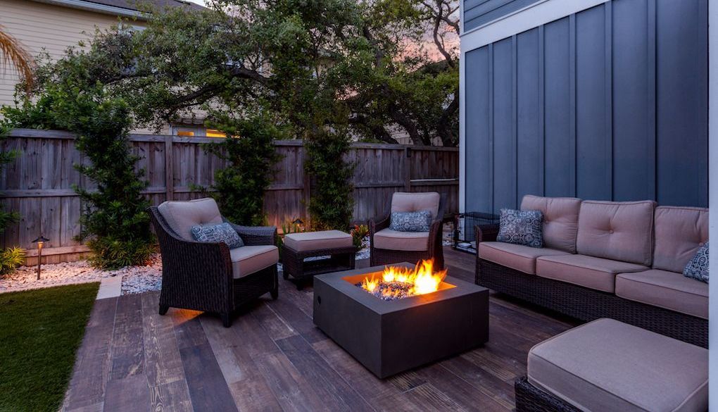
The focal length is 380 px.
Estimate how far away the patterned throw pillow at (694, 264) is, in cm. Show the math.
Opposite edges: (708, 241), (708, 283)
Actual size ≈ 27.7 cm
Size in pixels = 283 - 241 = 42 px
Depth = focal length * actual size / size in pixels = 380 * 27.7 / 42 = 250.6 cm
